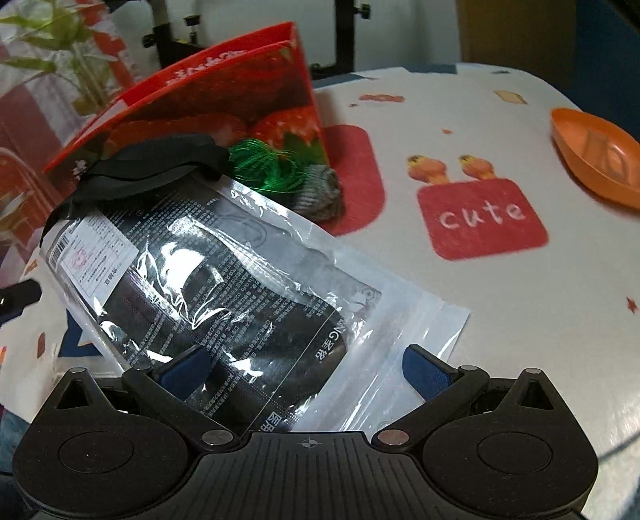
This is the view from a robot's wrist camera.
Check whether the distance from the camera to point (x=191, y=322) is below 0.2 m.
a: No
b: Yes
b
Give the range difference of point (x=343, y=157) relative to point (x=203, y=331).
a: 0.13 m
b: 0.21 m
a
whether point (x=383, y=171) is farther from the viewer than point (x=373, y=429)
a: Yes
b: No
a
